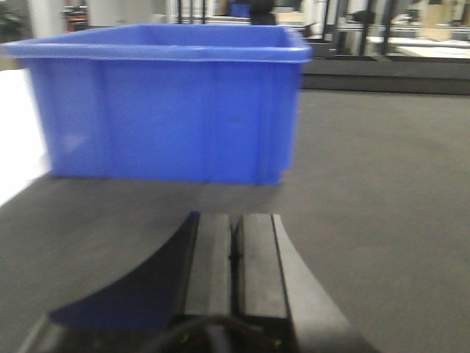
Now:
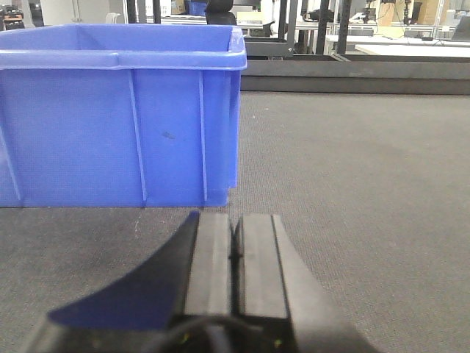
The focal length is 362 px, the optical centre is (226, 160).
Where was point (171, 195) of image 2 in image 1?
[232, 173]
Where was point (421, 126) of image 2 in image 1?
[465, 125]
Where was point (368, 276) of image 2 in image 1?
[410, 246]
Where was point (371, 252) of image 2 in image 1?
[413, 227]
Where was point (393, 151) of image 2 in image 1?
[436, 146]
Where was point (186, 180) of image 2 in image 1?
[247, 160]
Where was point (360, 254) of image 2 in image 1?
[403, 228]
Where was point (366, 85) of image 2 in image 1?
[410, 85]
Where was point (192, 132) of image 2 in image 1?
[254, 117]
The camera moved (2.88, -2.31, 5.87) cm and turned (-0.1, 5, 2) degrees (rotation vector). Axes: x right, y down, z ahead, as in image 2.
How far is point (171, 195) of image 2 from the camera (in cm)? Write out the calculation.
In image 1: (232, 173)
Lens distortion: small
With the camera's turn undone = (232, 173) rotated by (0.1, -5, -2) degrees = (201, 173)
Parallax in x = 201 - 171 = 30 px
Pixels from centre = 201 - 226 = -25 px
Depth = (focal length * move right - pixels from centre * move ahead) / parallax = (362 * 2.88 - (-25) * 5.87) / 30 = (1042.56 - (-146.75)) / 30 = 1189.31 / 30 = 39.6 cm
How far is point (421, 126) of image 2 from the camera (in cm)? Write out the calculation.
In image 1: (465, 125)
Lens distortion: small
With the camera's turn undone = (465, 125) rotated by (0.1, -5, -2) degrees = (421, 119)
Parallax in y = 119 - 126 = -7 px, too small to triangulate
Depth ≈ 72.3 cm
